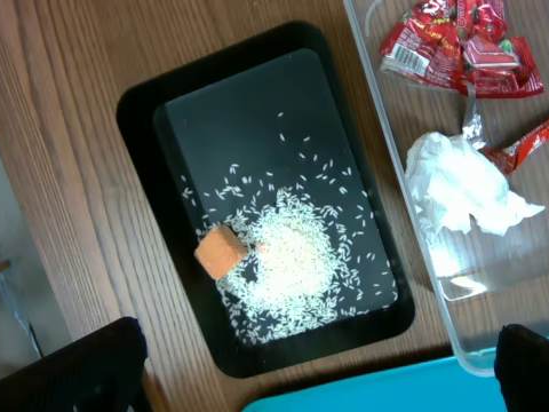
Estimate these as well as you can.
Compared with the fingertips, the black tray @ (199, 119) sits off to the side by 0.111m to the left.
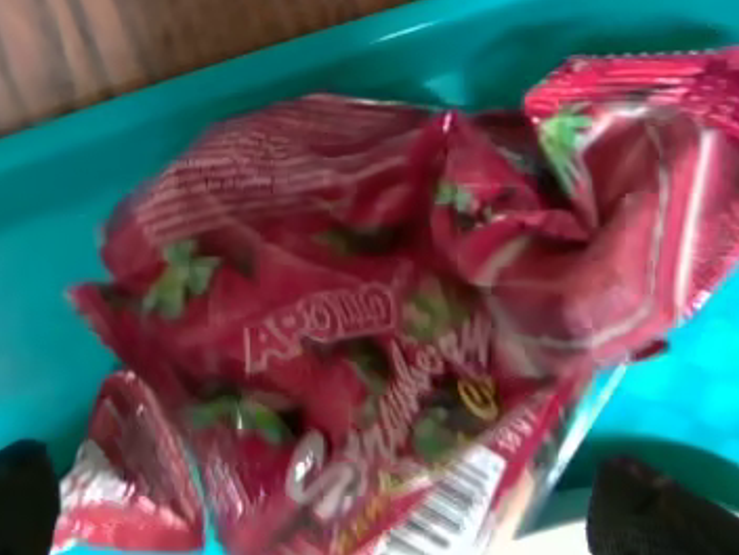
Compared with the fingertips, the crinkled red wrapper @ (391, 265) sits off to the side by 0.011m to the right.
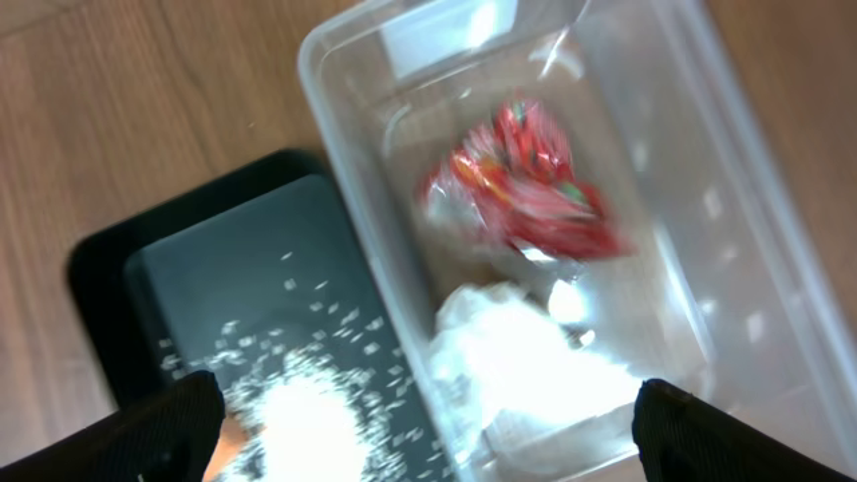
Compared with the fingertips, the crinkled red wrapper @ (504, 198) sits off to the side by 0.044m to the right.
